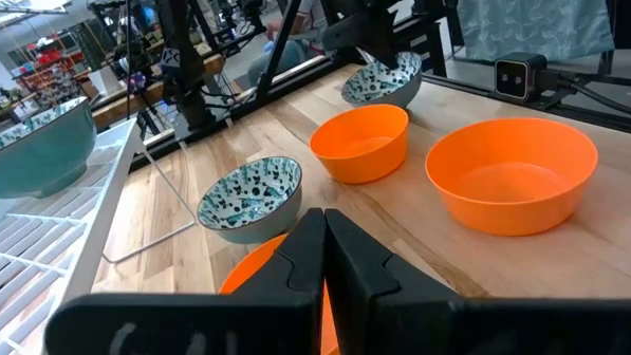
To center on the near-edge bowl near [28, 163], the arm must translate left.
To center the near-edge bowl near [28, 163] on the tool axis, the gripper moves 0.212 m left and 0.028 m down.
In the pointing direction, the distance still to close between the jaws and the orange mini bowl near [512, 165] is 0.212 m.
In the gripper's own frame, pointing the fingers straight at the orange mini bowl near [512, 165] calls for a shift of 0.195 m right and 0.054 m down.
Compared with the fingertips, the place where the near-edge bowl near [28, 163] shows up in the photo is higher.
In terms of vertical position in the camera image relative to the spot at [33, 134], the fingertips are further down.
